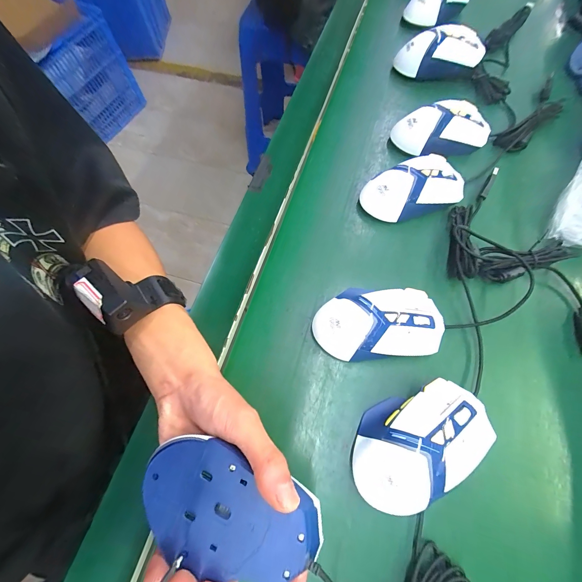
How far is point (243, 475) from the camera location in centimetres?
17.5

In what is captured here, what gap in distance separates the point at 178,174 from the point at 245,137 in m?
0.403

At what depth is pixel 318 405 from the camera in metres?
0.263

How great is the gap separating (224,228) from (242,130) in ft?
1.899

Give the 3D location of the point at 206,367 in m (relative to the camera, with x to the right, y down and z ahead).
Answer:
(-0.071, 0.064, 0.235)

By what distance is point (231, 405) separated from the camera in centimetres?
19.9

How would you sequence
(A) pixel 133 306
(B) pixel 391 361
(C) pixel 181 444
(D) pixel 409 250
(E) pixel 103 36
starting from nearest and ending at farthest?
(C) pixel 181 444 → (A) pixel 133 306 → (B) pixel 391 361 → (D) pixel 409 250 → (E) pixel 103 36

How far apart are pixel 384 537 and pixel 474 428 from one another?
0.115 metres

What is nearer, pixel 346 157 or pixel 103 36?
pixel 346 157

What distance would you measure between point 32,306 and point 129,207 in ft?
0.478

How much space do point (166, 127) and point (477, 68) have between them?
5.709ft

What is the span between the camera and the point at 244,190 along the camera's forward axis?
136.9 centimetres

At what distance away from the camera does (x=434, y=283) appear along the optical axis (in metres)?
0.319

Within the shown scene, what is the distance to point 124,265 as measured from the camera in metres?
0.274

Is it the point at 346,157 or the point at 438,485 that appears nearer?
the point at 438,485

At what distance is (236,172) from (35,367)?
53.16 inches

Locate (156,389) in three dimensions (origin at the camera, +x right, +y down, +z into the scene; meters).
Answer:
(-0.113, 0.083, 0.233)

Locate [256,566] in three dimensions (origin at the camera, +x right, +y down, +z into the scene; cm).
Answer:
(-2.0, 16.3, 16.4)

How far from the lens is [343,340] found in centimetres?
25.8

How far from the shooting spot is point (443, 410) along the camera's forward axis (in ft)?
0.740

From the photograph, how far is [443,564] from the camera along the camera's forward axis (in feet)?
0.700

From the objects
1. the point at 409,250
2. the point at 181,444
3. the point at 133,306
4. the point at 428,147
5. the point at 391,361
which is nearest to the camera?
the point at 181,444

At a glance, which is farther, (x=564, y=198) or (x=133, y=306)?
(x=564, y=198)
